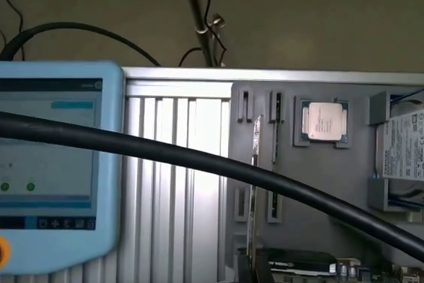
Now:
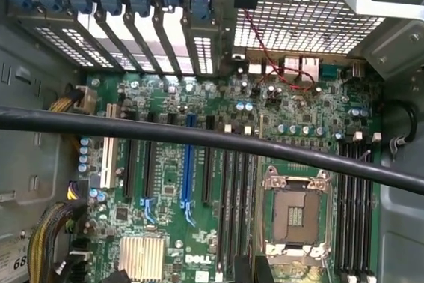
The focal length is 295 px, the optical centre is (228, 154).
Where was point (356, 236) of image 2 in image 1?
out of view
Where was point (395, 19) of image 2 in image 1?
out of view
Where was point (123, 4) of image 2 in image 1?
out of view
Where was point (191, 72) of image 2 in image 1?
out of view
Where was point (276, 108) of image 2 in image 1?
out of view
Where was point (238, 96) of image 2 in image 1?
out of view
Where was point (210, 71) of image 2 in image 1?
out of view
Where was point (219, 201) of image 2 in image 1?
out of view
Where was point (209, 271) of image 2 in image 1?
out of view
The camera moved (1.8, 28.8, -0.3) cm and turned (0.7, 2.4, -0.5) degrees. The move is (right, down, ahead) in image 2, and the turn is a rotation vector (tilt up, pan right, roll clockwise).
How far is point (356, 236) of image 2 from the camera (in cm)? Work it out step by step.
Same point in image 1: out of view, so can't triangulate
Depth by eye ≈ 31.1 cm
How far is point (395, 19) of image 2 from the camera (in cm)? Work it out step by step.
Same point in image 1: out of view, so can't triangulate
Depth by eye ≈ 19.3 cm
